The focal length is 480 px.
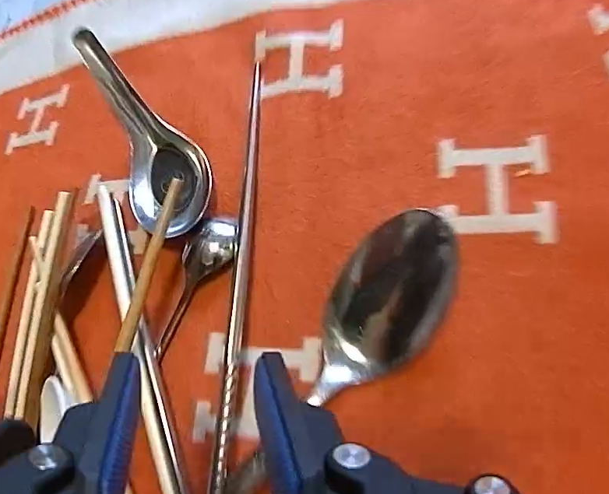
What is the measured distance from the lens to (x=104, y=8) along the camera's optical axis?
0.912 ft

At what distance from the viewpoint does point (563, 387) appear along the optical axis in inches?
5.71

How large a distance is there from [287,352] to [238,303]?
28 millimetres

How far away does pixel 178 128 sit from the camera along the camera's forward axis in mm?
224

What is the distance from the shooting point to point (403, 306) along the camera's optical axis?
153 mm

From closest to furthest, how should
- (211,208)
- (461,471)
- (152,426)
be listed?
(461,471) → (152,426) → (211,208)

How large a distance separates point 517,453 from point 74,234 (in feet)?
0.735

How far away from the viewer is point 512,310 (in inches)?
6.24

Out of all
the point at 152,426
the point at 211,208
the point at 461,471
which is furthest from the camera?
the point at 211,208

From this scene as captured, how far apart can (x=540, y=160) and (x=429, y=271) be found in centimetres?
7.0

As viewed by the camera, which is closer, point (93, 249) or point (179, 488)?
point (179, 488)

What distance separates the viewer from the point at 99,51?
0.684 ft

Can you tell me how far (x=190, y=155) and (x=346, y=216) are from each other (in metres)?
0.076

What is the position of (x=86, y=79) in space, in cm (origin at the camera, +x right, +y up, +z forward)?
(-13.0, 10.5, 25.8)

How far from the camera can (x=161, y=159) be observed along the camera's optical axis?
21.3 centimetres

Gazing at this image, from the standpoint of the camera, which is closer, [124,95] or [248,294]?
[248,294]

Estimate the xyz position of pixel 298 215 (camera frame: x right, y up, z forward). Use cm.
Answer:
(-0.2, 1.2, 19.2)

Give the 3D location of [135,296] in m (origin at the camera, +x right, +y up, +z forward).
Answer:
(-0.066, -0.020, 0.178)

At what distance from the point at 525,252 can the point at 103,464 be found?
152mm

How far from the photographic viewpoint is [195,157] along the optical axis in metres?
0.206

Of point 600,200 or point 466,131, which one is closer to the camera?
point 600,200

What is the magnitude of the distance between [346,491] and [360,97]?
0.165m

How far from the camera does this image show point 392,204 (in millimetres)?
182
